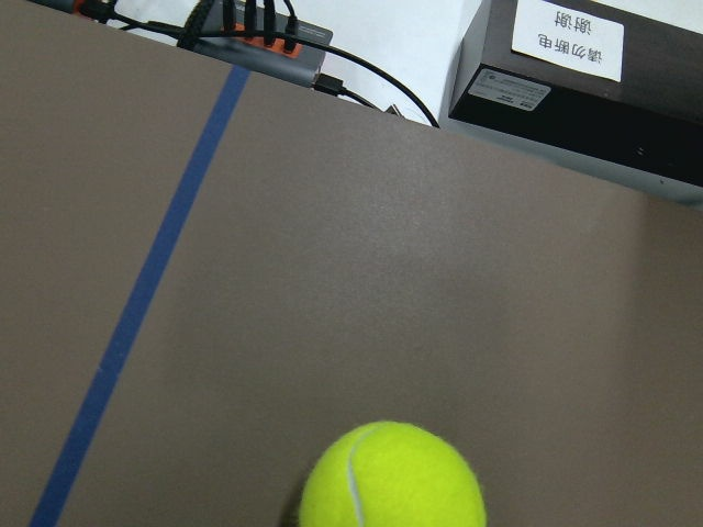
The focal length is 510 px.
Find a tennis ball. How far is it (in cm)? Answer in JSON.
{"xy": [389, 474], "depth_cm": 17.2}
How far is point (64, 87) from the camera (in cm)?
25.5
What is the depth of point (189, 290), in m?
0.237
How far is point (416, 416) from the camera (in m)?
0.236
